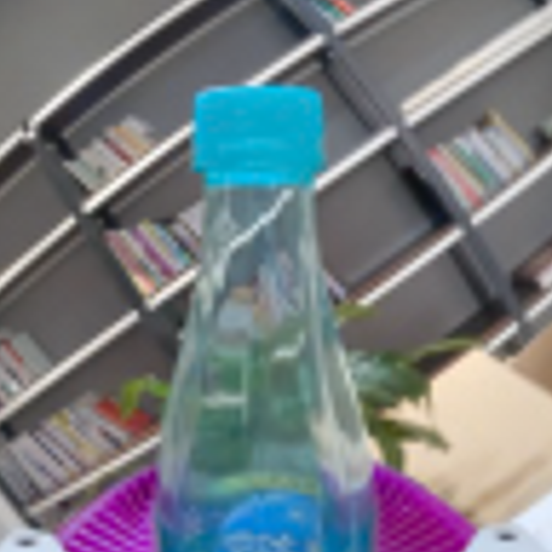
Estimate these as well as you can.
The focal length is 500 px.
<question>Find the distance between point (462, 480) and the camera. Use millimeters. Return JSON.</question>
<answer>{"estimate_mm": 608}</answer>
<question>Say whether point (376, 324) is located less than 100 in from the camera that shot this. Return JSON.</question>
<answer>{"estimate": true}</answer>
